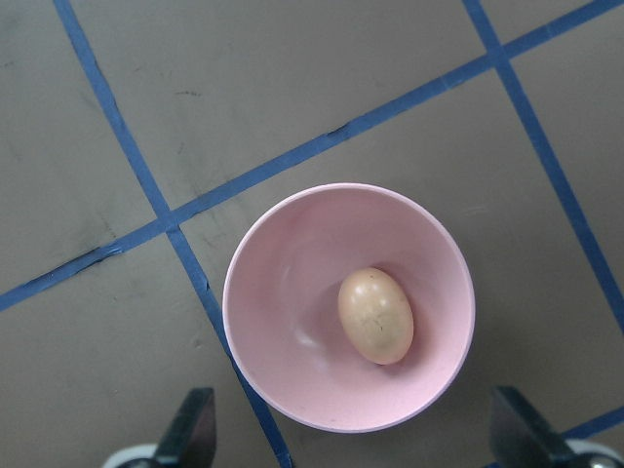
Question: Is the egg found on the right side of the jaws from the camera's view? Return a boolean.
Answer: True

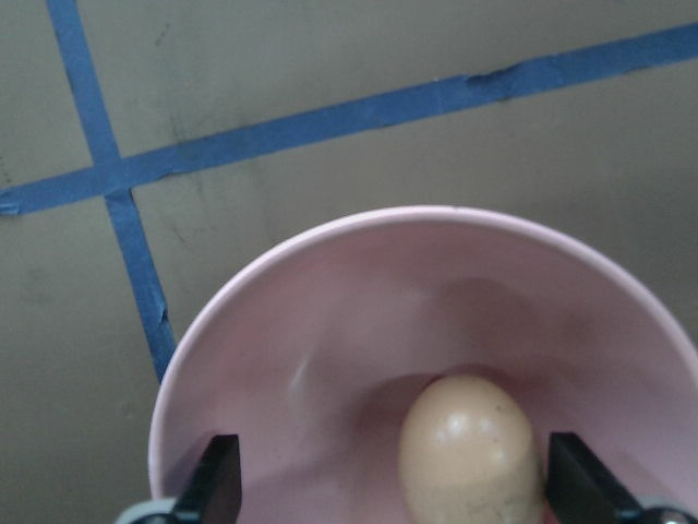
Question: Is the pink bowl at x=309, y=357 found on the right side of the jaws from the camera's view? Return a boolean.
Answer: False

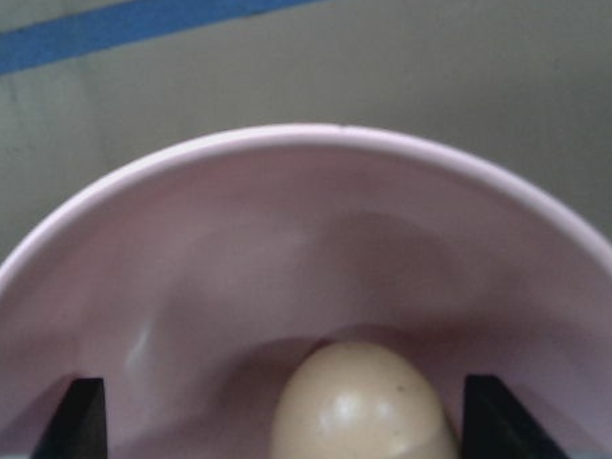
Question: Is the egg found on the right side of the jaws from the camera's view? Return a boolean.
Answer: True

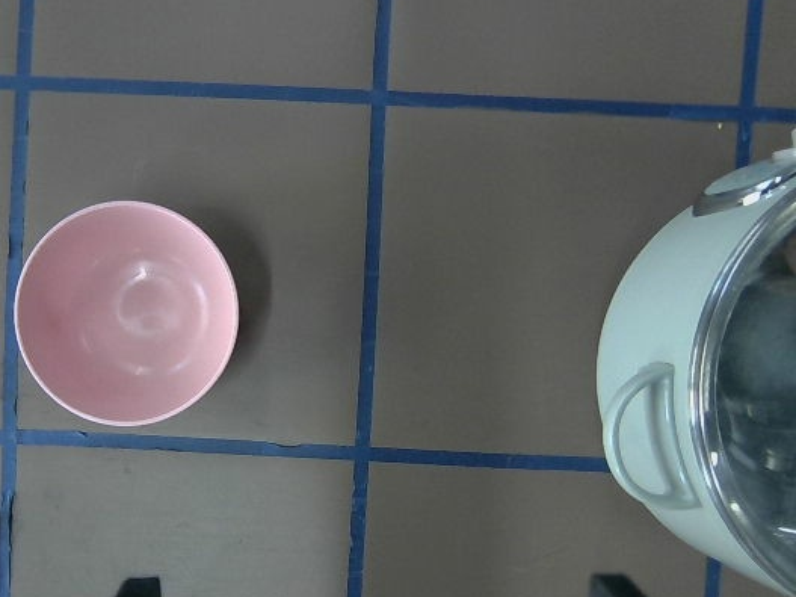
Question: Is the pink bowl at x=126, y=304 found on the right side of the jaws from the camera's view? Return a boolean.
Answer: False

